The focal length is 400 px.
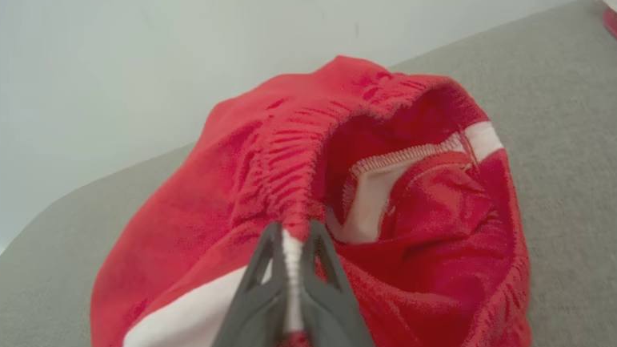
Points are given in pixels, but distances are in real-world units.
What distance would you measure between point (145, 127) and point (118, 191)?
0.800ft

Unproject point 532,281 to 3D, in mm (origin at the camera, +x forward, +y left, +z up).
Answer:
(165, -98, -47)

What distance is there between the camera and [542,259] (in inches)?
6.71

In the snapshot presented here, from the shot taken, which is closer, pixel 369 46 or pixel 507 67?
pixel 507 67

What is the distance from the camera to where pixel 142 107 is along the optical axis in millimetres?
692

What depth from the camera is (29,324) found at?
0.345 metres

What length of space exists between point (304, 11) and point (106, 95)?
0.378m

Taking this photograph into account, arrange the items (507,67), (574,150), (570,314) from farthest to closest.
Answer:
1. (507,67)
2. (574,150)
3. (570,314)

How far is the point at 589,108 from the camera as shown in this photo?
22.5cm

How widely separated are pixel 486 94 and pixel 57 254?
46.4cm

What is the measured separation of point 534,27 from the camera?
33.7 centimetres

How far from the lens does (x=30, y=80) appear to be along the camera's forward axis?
2.293 feet

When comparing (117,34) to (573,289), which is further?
(117,34)

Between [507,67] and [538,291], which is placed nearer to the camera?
[538,291]

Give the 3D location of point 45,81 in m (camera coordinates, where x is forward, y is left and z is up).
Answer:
(0.695, 0.458, 0.159)

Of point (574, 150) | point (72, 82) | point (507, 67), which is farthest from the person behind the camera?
point (72, 82)

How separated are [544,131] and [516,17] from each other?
13.68 inches

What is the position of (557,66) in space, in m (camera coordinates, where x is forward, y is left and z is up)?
(0.273, -0.168, 0.072)

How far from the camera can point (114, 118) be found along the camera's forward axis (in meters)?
0.716

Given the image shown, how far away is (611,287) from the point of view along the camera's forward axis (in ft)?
0.490

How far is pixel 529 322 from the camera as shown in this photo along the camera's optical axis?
154 mm

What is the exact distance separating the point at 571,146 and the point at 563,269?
0.258ft

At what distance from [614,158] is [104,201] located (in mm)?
513
